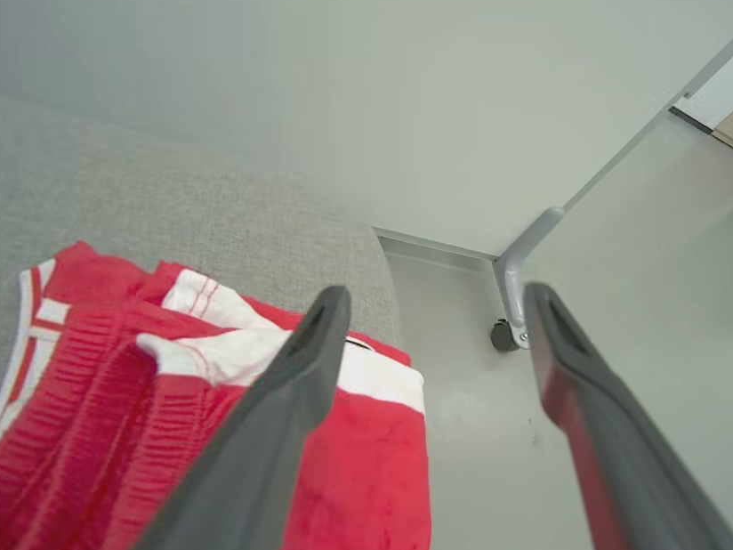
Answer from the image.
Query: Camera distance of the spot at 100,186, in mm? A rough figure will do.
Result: 293mm
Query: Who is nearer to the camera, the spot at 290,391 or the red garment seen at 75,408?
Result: the spot at 290,391
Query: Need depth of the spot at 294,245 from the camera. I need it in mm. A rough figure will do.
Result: 344mm
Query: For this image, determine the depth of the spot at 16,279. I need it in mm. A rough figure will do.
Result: 234mm
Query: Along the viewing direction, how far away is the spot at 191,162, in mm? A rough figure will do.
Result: 347mm
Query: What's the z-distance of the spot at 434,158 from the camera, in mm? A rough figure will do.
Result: 691mm
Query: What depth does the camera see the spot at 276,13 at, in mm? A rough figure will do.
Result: 498mm
